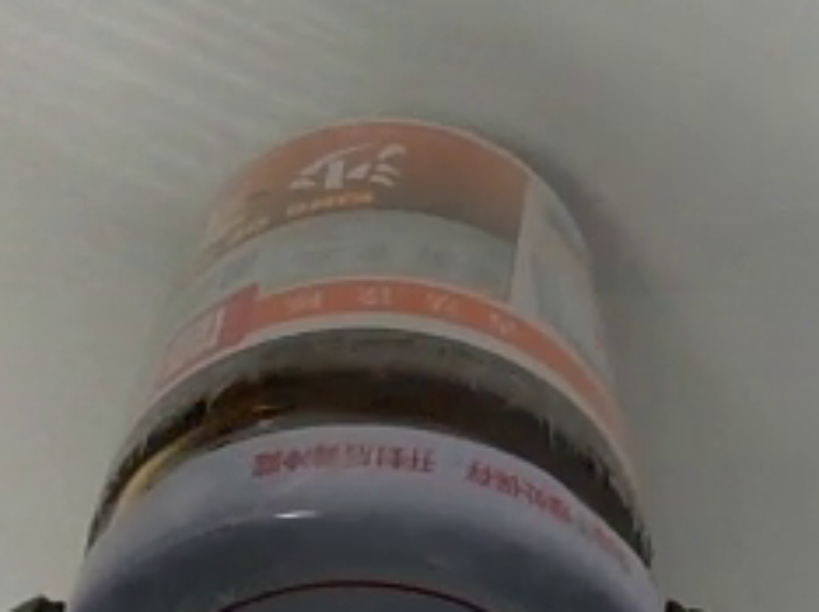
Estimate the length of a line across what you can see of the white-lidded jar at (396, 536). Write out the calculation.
True size ≈ 5.4 cm
Edge pixels: (70, 607), (631, 486)
Apparent size = sqrt((631 - 70)^2 + (607 - 486)^2) = 574 px
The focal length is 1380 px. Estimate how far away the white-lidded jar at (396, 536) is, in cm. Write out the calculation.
Depth = focal length * true size / apparent size = 1380 * 5.4 / 574 = 13.0 cm
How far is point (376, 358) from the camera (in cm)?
13.1
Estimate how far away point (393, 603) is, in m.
0.117
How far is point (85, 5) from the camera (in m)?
0.219
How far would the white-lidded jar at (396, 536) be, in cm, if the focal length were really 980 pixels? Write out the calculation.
Depth = focal length * true size / apparent size = 980 * 5.4 / 574 = 9.2 cm
